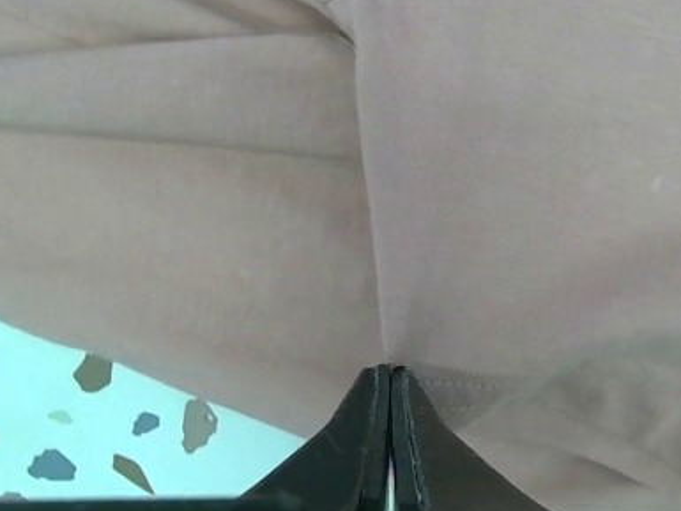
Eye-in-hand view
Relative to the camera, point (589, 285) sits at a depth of 18 cm.
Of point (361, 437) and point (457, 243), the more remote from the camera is point (457, 243).
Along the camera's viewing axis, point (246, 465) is 23 cm out.
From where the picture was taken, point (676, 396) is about 18 cm away.
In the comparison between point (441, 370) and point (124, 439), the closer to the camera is point (441, 370).
